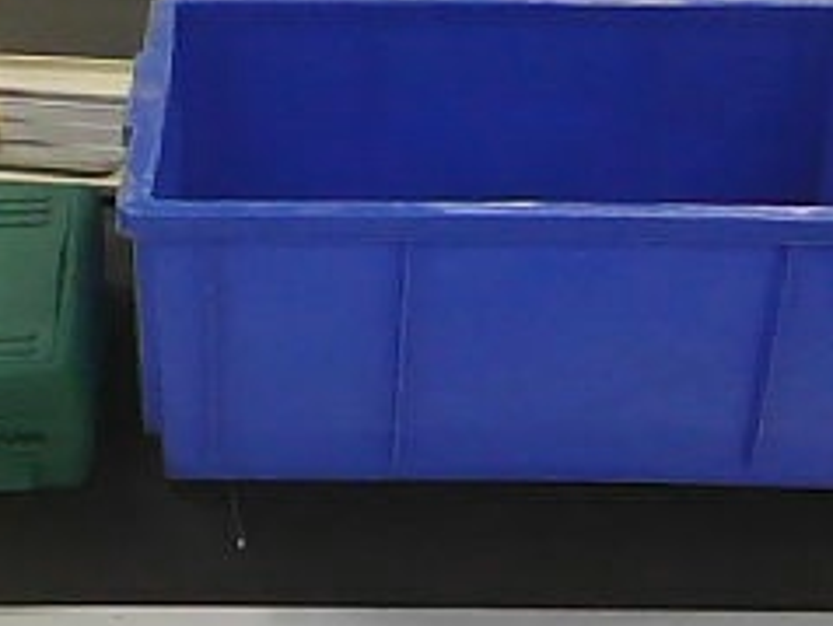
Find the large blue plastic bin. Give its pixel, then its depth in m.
(421, 243), 0.864 m
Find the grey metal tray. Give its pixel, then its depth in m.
(82, 134), 1.384 m
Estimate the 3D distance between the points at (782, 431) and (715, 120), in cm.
31.6
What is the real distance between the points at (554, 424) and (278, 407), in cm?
14.7
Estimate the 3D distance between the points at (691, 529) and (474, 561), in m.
0.12
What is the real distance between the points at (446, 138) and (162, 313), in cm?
36.5
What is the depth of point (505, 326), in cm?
89.6
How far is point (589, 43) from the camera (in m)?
1.15
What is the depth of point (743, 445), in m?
0.93
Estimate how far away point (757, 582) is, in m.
0.92
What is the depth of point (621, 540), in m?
0.92
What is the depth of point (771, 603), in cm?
91.9
